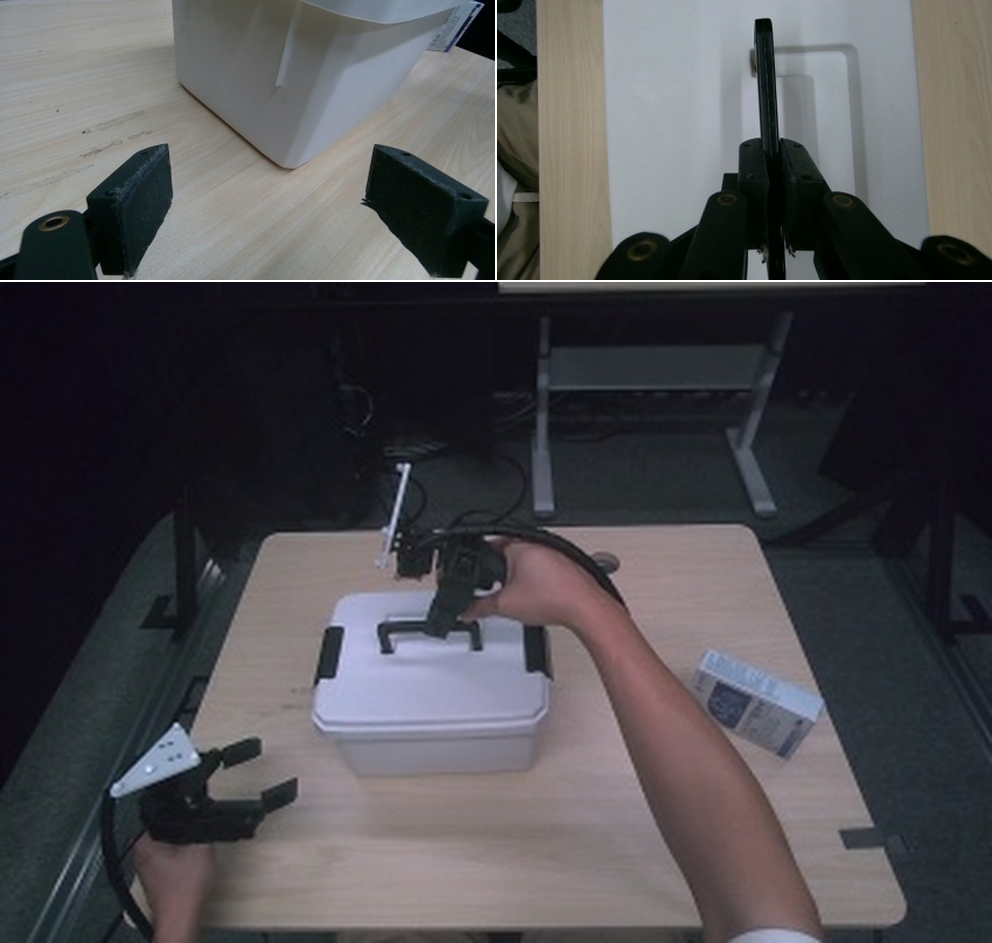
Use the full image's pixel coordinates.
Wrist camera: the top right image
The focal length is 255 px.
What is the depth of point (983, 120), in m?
0.286
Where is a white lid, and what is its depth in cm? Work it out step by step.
Position in the image: (673, 116)
Edge pixels: (607, 124), (920, 124)
Apparent size = 920 - 607 = 313 px
Physical size ≈ 34.9 cm
Depth = focal length × physical size / apparent size = 255 × 34.9 / 313 = 28.4 cm
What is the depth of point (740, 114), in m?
0.282
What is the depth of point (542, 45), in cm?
28.7
